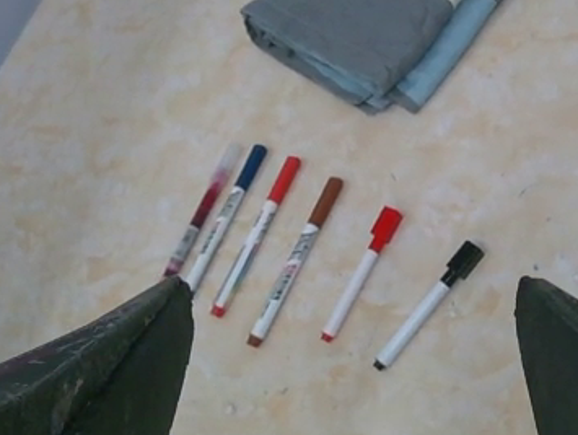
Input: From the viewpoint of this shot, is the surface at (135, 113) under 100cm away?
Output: yes
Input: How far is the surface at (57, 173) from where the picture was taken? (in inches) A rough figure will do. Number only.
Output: 27
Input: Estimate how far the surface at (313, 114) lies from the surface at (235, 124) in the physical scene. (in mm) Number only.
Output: 80
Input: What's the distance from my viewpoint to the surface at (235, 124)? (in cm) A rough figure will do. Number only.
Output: 59
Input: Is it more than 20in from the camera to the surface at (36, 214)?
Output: yes
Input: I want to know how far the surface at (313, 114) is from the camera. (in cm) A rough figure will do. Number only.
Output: 55
